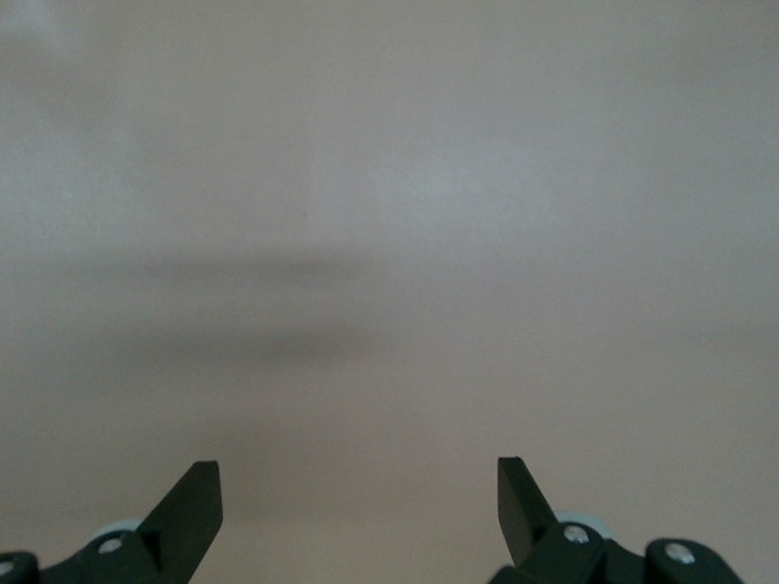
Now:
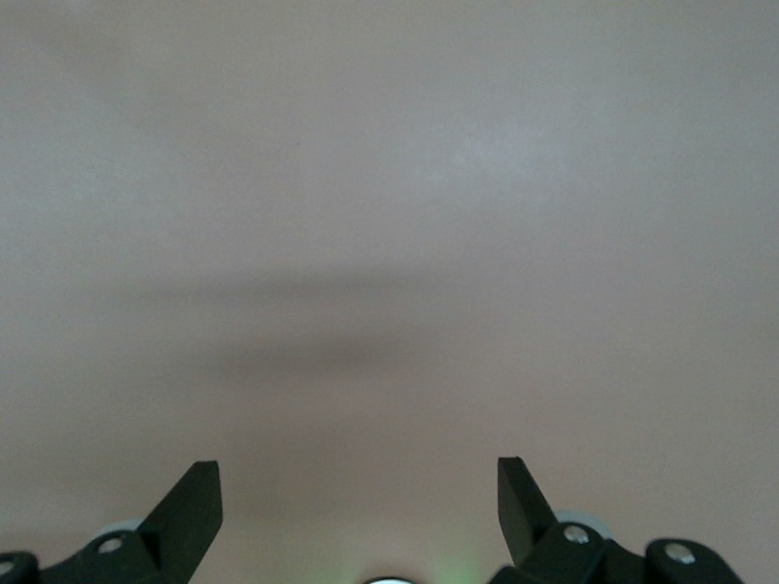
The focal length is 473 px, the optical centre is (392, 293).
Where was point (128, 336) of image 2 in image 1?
[96, 414]
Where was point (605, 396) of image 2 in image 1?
[610, 488]
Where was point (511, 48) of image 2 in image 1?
[534, 133]
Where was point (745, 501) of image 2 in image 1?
out of view
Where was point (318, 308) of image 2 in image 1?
[315, 391]
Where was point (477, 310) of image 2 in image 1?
[485, 399]
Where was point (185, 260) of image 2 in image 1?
[169, 334]
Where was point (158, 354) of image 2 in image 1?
[131, 435]
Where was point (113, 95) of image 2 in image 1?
[97, 150]
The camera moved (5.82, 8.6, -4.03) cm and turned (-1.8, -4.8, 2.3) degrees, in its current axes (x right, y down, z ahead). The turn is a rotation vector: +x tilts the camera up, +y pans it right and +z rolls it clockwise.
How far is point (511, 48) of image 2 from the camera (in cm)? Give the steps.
Match in image 1: (534, 133)
Lens distortion: small
Corrected for the turn = (534, 133) rotated by (1.8, 4.8, -2.3) degrees = (573, 105)
Disparity in x = 573 - 511 = 62 px
Pixels from centre = 573 - 392 = 181 px
Depth = (focal length × move right - pixels from centre × move ahead) / disparity = (473 × 5.82 - 181 × (-4.03)) / 62 = (2752.86 - (-729.43)) / 62 = 3482.29 / 62 = 56.2 cm
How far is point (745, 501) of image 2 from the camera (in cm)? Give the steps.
Match in image 1: out of view, so can't triangulate
Estimated depth ≈ 65.2 cm
